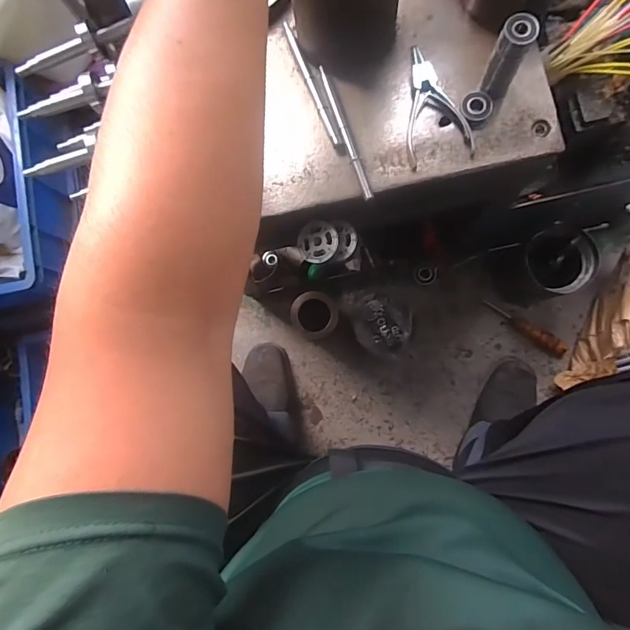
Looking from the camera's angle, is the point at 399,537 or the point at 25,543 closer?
the point at 25,543

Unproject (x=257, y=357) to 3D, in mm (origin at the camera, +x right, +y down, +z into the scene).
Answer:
(-117, 87, 854)

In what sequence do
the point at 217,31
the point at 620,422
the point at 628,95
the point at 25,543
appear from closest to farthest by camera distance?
the point at 25,543 < the point at 217,31 < the point at 620,422 < the point at 628,95

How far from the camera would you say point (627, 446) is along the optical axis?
0.439 metres

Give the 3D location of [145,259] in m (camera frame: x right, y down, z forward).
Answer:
(-0.074, -0.024, 0.184)

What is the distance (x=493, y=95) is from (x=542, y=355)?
0.572m

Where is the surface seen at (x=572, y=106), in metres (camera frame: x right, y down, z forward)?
(0.340, -0.276, 0.557)

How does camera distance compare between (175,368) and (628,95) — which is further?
(628,95)

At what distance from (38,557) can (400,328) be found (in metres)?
0.751

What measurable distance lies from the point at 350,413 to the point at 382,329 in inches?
7.38

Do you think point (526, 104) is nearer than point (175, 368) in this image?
No

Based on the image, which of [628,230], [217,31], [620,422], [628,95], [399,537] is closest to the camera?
[217,31]

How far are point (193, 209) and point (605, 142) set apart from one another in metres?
0.645

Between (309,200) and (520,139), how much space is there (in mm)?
243

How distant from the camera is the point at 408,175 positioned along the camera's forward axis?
1.547 feet

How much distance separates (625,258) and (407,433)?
532 millimetres

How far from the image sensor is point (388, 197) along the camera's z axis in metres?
0.849

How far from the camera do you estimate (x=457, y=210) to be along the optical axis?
833mm

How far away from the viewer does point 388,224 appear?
2.838 feet

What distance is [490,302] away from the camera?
87.9 centimetres

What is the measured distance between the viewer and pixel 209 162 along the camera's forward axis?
20.0 centimetres

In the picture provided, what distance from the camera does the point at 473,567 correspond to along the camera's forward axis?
0.326 metres

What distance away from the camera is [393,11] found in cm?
45.7
